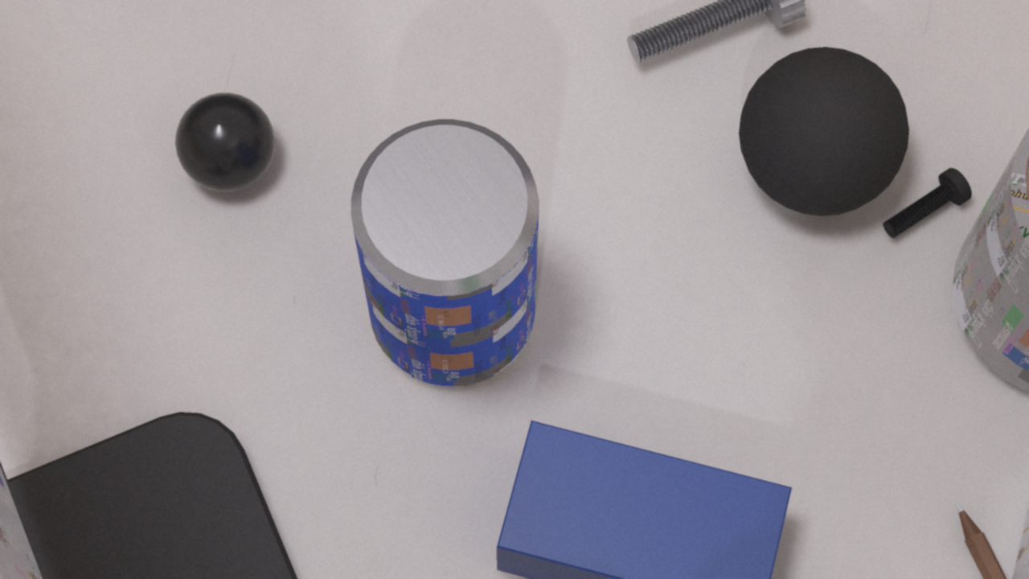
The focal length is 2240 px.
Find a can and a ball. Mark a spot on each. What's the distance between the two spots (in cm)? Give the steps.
Can: pixel (448, 250), depth ≈ 77.5 cm
Ball: pixel (824, 131), depth ≈ 85.3 cm
Difference in the image plane ≈ 14.8 cm
Depth difference = 85.3 − 77.5 = 7.8 cm
Straight-line distance = √(difference in the image plane² + depth difference²) = √(14.8² + 7.8²) = 16.7 cm
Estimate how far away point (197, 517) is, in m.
0.86
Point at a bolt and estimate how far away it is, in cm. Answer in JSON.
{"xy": [711, 23], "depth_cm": 91.8}
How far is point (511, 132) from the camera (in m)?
0.92
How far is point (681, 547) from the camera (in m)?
0.82
